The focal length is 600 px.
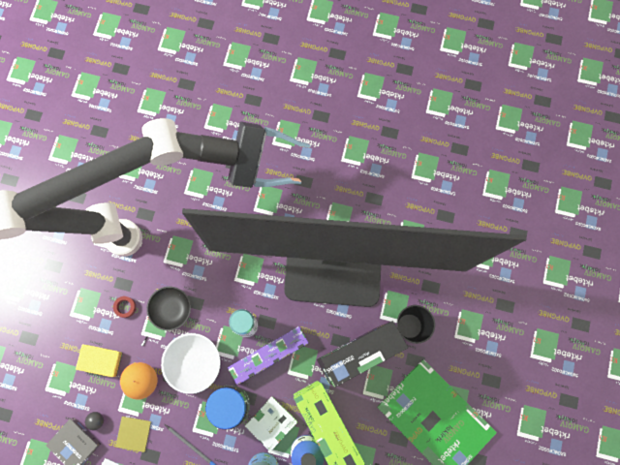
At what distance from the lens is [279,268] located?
140.9 centimetres

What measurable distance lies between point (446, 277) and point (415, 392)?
0.272 m

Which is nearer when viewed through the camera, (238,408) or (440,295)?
(238,408)

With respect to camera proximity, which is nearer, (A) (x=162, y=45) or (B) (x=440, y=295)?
(B) (x=440, y=295)

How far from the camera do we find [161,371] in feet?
4.432

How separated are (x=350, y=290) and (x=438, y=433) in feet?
1.192

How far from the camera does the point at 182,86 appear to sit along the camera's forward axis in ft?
4.916

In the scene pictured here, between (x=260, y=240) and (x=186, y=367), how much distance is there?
403 mm

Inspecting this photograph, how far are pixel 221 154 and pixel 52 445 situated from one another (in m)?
0.732

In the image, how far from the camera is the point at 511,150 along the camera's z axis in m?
1.489

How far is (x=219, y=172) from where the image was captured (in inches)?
57.24

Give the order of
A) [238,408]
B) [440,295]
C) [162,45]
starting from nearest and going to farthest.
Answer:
[238,408] < [440,295] < [162,45]

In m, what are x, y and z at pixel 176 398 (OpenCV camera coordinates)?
(-0.298, 0.372, 1.340)

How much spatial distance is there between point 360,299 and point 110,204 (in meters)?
0.591

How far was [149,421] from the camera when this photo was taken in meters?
1.322

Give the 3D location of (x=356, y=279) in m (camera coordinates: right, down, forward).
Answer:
(0.106, 0.108, 1.400)

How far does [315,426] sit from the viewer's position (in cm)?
114.6

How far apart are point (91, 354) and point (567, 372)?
106.3 centimetres

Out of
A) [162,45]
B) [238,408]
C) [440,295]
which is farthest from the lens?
[162,45]

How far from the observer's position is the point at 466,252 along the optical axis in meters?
1.101

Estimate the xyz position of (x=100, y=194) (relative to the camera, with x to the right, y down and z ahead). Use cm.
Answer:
(-50.5, -9.2, 143.3)

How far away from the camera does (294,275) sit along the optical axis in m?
1.397
